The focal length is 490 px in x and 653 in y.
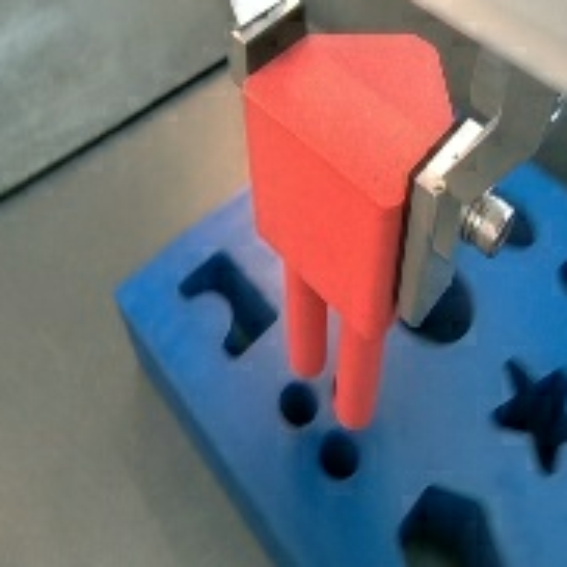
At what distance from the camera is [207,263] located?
0.893 feet

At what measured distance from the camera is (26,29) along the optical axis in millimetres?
393

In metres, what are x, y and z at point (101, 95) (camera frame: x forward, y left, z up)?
(0.411, 0.147, 0.114)

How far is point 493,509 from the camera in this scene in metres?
0.193

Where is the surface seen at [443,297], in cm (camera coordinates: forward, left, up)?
(27.8, -9.4, -0.6)

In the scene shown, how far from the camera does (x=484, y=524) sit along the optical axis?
19.6 centimetres

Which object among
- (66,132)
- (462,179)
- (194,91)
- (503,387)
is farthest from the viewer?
(194,91)

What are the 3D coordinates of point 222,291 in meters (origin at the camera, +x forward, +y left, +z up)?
(0.287, 0.035, -0.004)

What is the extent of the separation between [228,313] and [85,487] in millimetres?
106

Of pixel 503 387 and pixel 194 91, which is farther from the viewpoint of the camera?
pixel 194 91

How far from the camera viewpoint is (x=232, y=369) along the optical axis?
0.770 ft

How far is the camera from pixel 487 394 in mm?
220

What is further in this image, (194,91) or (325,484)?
(194,91)

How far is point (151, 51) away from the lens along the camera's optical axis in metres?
0.431

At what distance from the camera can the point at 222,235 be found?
280 mm

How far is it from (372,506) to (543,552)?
0.229ft

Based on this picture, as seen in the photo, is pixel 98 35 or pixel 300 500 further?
pixel 98 35

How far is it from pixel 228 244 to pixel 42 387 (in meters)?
0.131

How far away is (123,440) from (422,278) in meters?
0.209

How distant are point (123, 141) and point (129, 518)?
24.2cm

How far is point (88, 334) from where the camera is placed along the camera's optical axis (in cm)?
31.3

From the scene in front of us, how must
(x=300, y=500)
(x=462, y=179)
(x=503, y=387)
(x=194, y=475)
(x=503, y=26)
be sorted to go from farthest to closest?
(x=194, y=475)
(x=503, y=387)
(x=300, y=500)
(x=462, y=179)
(x=503, y=26)

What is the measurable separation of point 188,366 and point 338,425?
0.075 meters
